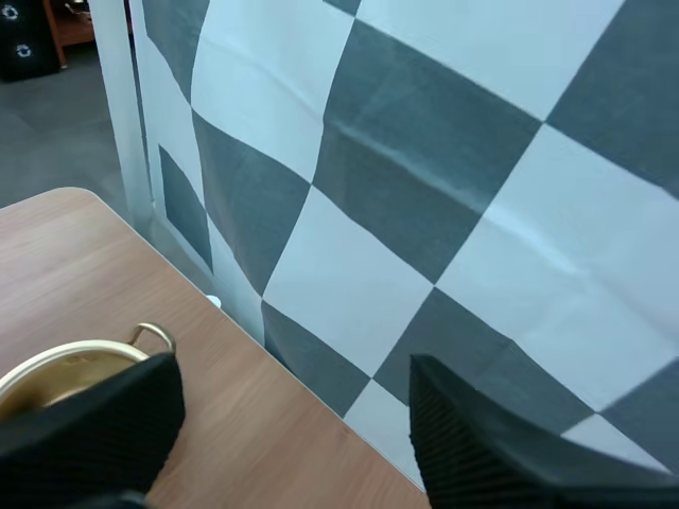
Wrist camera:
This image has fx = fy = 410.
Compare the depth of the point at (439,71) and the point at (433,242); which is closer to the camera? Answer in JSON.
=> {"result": "point at (439,71)"}
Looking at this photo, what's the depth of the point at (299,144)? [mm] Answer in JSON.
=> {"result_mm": 379}
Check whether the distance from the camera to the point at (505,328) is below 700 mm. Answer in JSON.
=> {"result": true}
